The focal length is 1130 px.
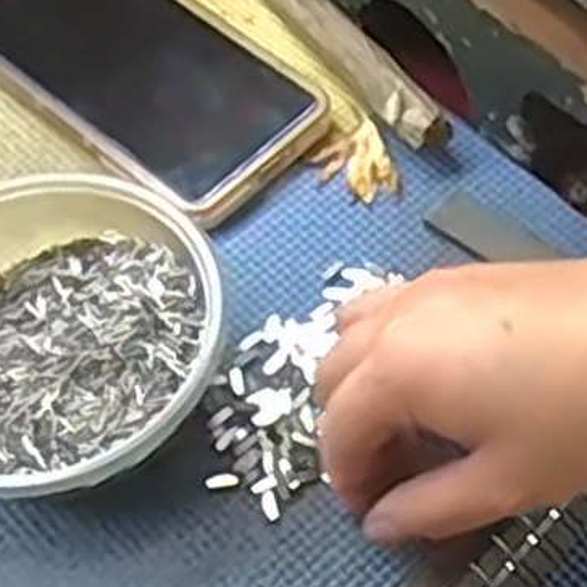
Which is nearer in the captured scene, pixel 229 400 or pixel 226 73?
pixel 229 400

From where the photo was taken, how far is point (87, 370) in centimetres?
38.2

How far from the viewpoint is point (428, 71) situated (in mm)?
456

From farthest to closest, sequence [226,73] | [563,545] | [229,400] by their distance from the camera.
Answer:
[226,73] → [229,400] → [563,545]

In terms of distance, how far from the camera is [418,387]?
295 mm

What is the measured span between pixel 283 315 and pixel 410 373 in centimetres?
12.1

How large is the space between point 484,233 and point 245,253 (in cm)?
8.9

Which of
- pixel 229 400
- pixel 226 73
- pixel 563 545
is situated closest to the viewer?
pixel 563 545

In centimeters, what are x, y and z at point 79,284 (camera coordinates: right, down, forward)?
(-7.2, -0.2, 40.3)

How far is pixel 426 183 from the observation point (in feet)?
1.428

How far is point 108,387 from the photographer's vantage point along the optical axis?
1.230 feet

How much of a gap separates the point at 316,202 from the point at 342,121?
0.131 ft

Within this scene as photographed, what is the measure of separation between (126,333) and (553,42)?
0.171m

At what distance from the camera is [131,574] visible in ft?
1.189

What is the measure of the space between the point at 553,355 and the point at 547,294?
17mm

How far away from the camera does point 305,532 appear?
0.362 m

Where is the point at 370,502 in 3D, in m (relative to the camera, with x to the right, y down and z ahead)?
(0.023, 0.063, 0.339)

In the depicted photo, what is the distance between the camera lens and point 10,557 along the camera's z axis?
37.3cm

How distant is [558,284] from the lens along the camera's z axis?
11.41 inches

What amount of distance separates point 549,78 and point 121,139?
0.165 metres

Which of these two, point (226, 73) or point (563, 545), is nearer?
point (563, 545)

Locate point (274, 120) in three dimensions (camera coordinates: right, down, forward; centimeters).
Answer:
(-0.6, -6.5, 44.9)
